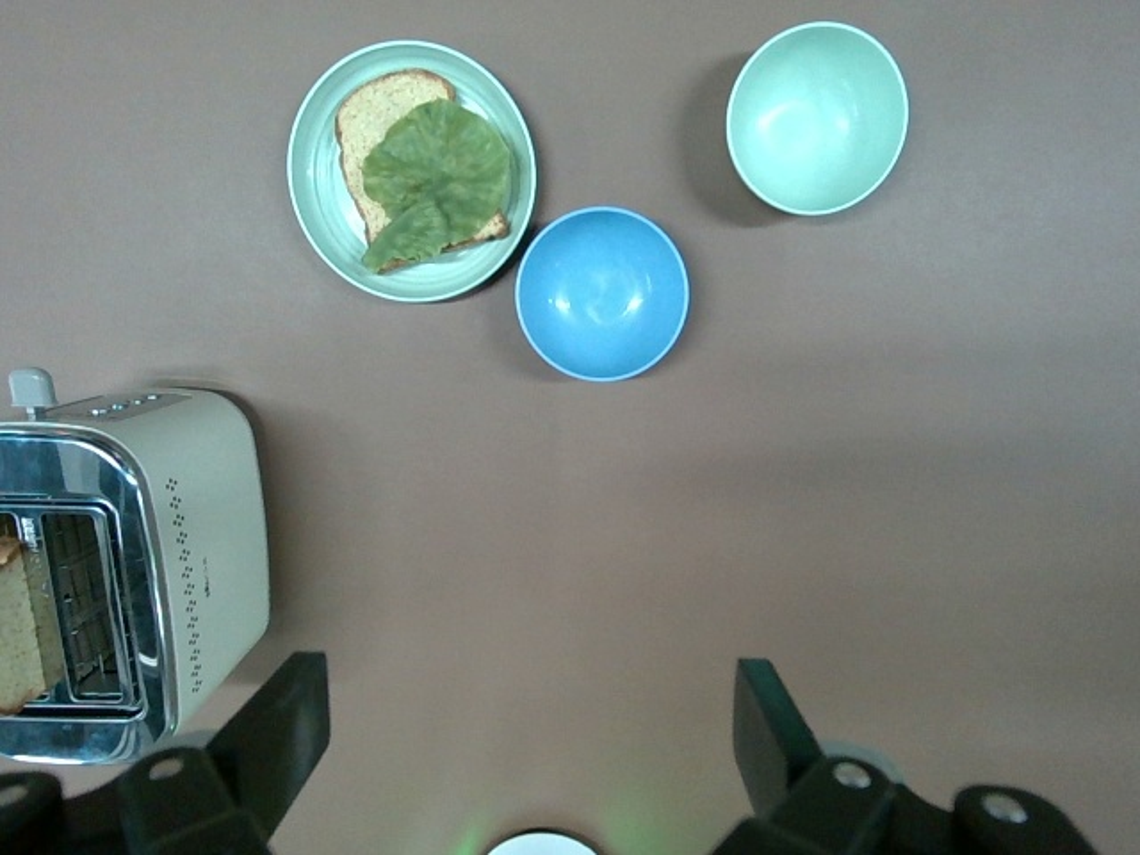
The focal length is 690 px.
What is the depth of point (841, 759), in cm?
11.0
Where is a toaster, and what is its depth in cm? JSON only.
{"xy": [132, 508], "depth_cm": 45.2}
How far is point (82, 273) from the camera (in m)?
0.59
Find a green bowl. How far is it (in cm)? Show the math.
Location: (816, 102)
Edges: (727, 118), (907, 118)
Size in the image = 907 − 727 = 180 px
True size ≈ 13.4 cm
Depth = focal length × true size ÷ size in the image = 690 × 13.4 ÷ 180 = 51.4 cm
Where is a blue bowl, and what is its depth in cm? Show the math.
Location: (602, 280)
Edges: (602, 207), (602, 380)
Size in the image = 380 − 207 = 173 px
True size ≈ 13.5 cm
Depth = focal length × true size ÷ size in the image = 690 × 13.5 ÷ 173 = 53.8 cm
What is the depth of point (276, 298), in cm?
59.4
